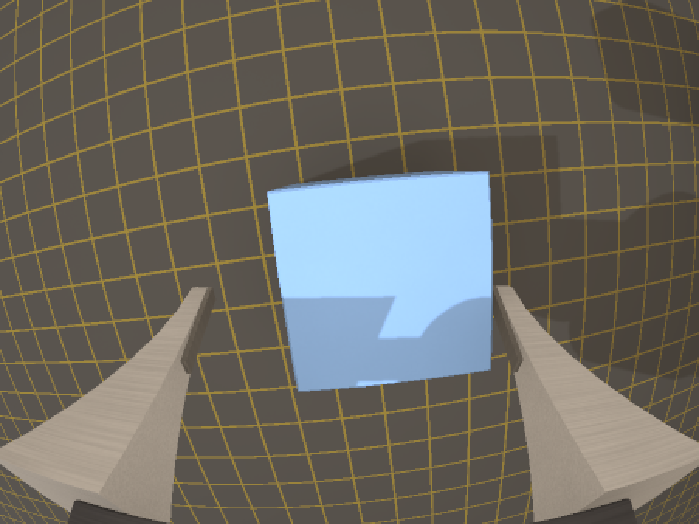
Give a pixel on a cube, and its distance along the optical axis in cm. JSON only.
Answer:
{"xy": [385, 276], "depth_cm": 8.8}

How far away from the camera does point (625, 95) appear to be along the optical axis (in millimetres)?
124

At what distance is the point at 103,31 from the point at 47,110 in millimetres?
41

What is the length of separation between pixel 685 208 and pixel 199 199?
0.686 feet

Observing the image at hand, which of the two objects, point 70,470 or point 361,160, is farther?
point 361,160

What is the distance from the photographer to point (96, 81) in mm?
121

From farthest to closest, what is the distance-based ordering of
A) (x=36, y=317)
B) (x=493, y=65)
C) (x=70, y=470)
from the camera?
(x=36, y=317) → (x=493, y=65) → (x=70, y=470)

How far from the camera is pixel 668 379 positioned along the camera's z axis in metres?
0.15

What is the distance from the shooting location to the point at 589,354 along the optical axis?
0.489ft

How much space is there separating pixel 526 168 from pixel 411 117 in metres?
0.05

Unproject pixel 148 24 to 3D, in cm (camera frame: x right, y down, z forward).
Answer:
(-7.6, -9.0, 11.7)

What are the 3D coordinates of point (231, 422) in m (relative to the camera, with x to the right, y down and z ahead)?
(-0.050, 0.069, 0.154)

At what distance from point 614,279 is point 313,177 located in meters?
0.13

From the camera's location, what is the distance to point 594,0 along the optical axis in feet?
0.38

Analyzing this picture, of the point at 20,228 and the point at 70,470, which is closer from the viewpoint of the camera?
the point at 70,470

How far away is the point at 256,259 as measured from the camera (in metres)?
0.14

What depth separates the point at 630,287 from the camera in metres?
0.14

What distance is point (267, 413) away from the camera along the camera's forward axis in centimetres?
15.3
